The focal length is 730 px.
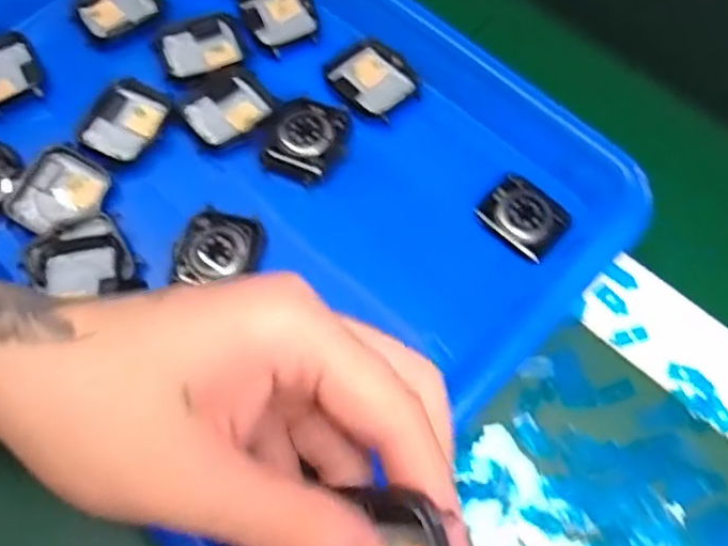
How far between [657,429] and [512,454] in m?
0.061

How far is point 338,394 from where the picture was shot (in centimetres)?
18.5

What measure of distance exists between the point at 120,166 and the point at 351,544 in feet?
0.763

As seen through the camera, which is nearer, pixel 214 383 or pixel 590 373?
pixel 214 383

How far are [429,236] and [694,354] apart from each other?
0.125 metres

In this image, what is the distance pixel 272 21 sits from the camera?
389 millimetres

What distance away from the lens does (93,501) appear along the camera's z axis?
0.184 m

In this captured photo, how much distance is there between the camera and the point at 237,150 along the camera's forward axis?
1.157ft

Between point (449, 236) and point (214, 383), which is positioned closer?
point (214, 383)

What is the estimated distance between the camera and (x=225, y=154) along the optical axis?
1.158 feet

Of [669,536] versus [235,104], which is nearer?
[669,536]

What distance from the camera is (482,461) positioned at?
0.999ft

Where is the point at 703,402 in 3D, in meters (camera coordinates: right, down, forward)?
(0.142, 0.054, 0.315)

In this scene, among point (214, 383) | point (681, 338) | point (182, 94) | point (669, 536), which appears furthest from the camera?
point (182, 94)

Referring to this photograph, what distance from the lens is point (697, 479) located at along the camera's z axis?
0.302 m

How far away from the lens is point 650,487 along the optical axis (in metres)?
0.299

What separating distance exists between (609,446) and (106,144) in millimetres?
266

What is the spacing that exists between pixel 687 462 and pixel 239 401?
0.675 ft

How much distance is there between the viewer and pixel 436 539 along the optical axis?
0.181 meters

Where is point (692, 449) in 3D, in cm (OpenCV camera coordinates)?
(13.3, 7.1, 30.6)

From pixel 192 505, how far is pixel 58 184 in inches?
8.64

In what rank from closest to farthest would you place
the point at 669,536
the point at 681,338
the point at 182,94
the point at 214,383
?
the point at 214,383 < the point at 669,536 < the point at 681,338 < the point at 182,94

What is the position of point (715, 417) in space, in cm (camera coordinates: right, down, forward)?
(14.6, 5.9, 31.3)
